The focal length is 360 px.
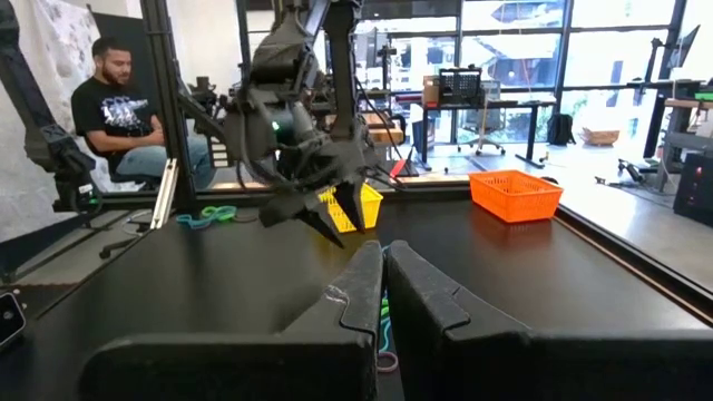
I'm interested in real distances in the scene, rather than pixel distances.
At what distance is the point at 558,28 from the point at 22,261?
4777 mm

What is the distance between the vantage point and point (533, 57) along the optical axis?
11.800ft

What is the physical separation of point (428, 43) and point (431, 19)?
227 millimetres

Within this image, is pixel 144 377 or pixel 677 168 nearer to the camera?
pixel 144 377

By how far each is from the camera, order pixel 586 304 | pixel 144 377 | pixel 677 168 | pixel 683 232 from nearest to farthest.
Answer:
pixel 144 377
pixel 586 304
pixel 683 232
pixel 677 168

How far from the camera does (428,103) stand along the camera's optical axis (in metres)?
3.445

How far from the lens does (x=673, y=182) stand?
9.591 feet

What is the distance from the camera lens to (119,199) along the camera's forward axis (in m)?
0.833

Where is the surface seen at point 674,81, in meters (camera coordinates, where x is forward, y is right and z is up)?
(2.910, 2.599, 0.953)

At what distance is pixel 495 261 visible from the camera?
48.8 centimetres

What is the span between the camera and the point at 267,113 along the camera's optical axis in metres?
0.392

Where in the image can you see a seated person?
[117,106]

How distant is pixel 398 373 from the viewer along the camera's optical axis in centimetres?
31.2

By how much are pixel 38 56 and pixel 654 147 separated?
499.0cm

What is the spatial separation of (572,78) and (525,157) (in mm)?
909

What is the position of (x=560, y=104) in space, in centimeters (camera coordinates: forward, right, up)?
(365.9, 210.0, 96.9)

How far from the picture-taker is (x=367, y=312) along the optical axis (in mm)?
65

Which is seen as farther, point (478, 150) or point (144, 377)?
point (478, 150)
